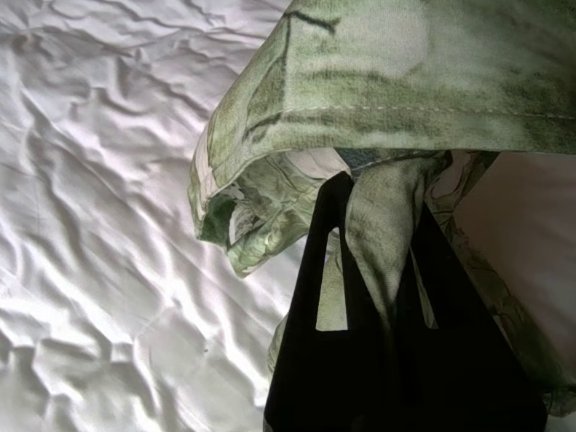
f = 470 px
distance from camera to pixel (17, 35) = 25.7 inches
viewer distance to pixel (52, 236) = 20.4 inches
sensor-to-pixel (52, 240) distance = 20.3 inches
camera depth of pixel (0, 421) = 17.4 inches
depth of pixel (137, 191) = 21.4 inches
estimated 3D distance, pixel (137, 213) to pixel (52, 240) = 3.5 inches
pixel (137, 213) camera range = 20.9 inches
